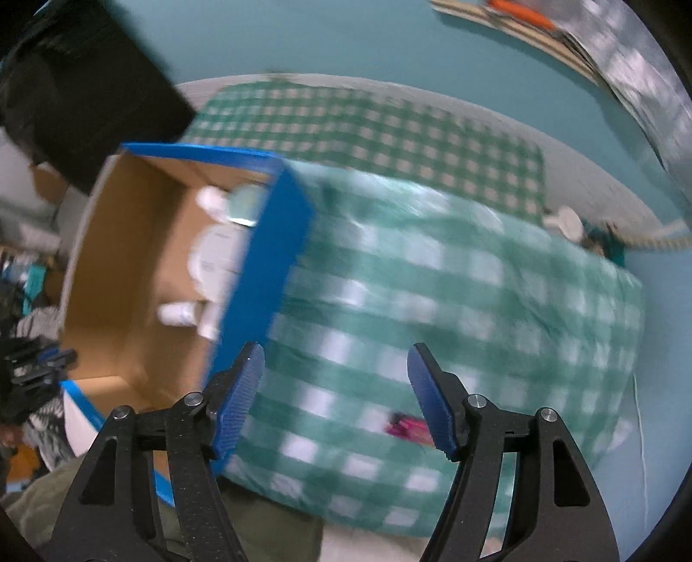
How far does the camera sit from the surface at (x=453, y=112)?
A. 0.61 m
B. 0.85 m
Answer: A
How far does the camera sit from the surface at (x=533, y=122)?
A. 0.98 m
B. 0.25 m
C. 1.95 m
D. 0.50 m
Answer: D
How far does the camera sit from the surface at (x=298, y=283)?
A. 0.43 m
B. 0.26 m
Answer: B
How far does the camera sit from the surface at (x=434, y=313)?
A. 0.13 m
B. 0.24 m
Answer: B
How far does the camera sit from the surface at (x=520, y=129)?
A. 1.78 m
B. 0.98 m
C. 0.30 m
D. 0.54 m
Answer: D
How far does the camera sit from the surface at (x=266, y=192)?
A. 0.16 m
B. 0.07 m
Answer: A
Depth estimate for the surface at (x=253, y=165), please.
A. 0.13 m
B. 0.19 m
Answer: B
Q: distance between the surface at (x=453, y=112) and the surface at (x=298, y=283)?
A. 1.13 m
B. 0.71 m
C. 1.79 m
D. 2.85 m
Answer: B
